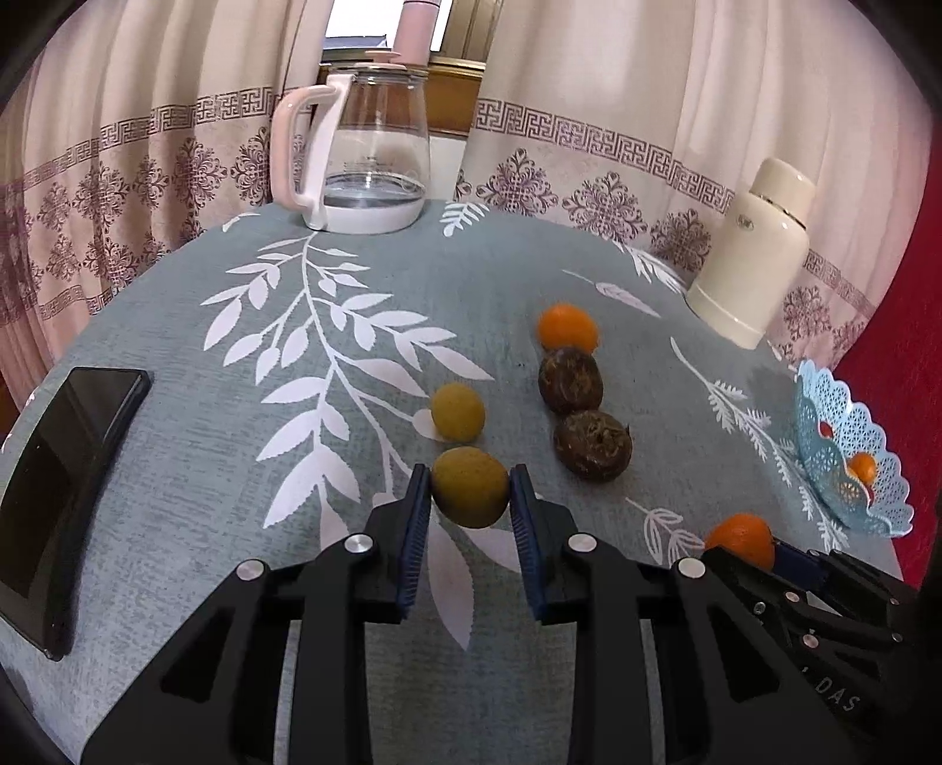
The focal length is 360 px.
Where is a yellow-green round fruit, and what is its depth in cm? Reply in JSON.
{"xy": [469, 482], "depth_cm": 11.2}
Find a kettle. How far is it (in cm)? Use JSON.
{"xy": [364, 171], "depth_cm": 33.0}
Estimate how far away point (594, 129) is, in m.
0.44
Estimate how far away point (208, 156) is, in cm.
39.2
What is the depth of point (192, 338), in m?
0.18
